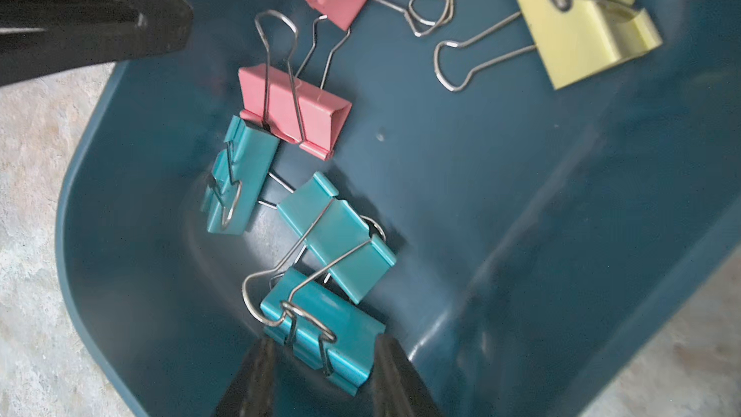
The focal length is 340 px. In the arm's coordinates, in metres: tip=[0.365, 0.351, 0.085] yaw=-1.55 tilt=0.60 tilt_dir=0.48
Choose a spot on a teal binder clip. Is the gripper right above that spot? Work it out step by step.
Teal binder clip: pixel (336, 330)
Where the gripper would land: (359, 296)
Gap right in the picture ≈ -0.010 m
Gap up in the picture ≈ -0.014 m
Picture right, in the arm's axes = (cos(yaw), sin(yaw)) = (cos(-1.55), sin(-1.55)) = (0.021, -1.000)
Picture up, in the arm's axes = (-sin(yaw), cos(yaw)) = (1.000, 0.021)
Move = gap right × picture right + gap up × picture up = -0.010 × (0.021, -1.000) + (-0.014) × (1.000, 0.021) = (-0.014, 0.010) m
Goal = tip + move = (0.365, 0.351) + (-0.014, 0.010) = (0.351, 0.361) m
Length of the move = √((-0.014)² + 0.010²) = 0.017 m
Lined up (within 0.02 m)? 0.017 < 0.02, so yes
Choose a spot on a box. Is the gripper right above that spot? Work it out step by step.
Box: pixel (506, 206)
Where the gripper would land: (359, 296)
Gap right in the picture ≈ 0.059 m
Gap up in the picture ≈ 0.036 m
Picture right, in the arm's axes = (cos(yaw), sin(yaw)) = (cos(-1.55), sin(-1.55)) = (0.021, -1.000)
Picture up, in the arm's axes = (-sin(yaw), cos(yaw)) = (1.000, 0.021)
Move = gap right × picture right + gap up × picture up = 0.059 × (0.021, -1.000) + 0.036 × (1.000, 0.021) = (0.037, -0.058) m
Goal = tip + move = (0.365, 0.351) + (0.037, -0.058) = (0.402, 0.293) m
Length of the move = √(0.037² + (-0.058)²) = 0.069 m
Lined up (within 0.02 m)? 0.069 ≥ 0.02, so no
